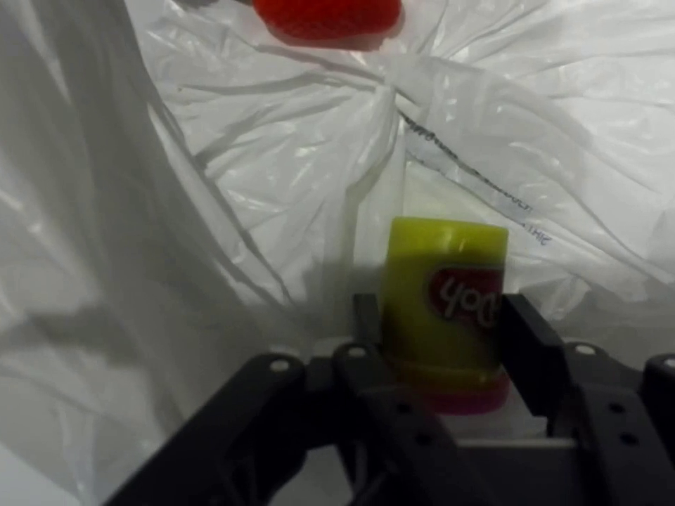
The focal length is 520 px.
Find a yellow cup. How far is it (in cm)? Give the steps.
Pixel: (436, 315)
Opposite edges: (442, 220), (445, 415)
Apparent size = √((445 − 442)² + (415 − 220)²) = 195 px
Real size ≈ 6.0 cm
Depth = focal length × real size / apparent size = 520 × 6.0 / 195 = 16.0 cm
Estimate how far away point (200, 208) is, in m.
0.18
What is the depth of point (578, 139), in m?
0.17
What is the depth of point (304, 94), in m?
0.17
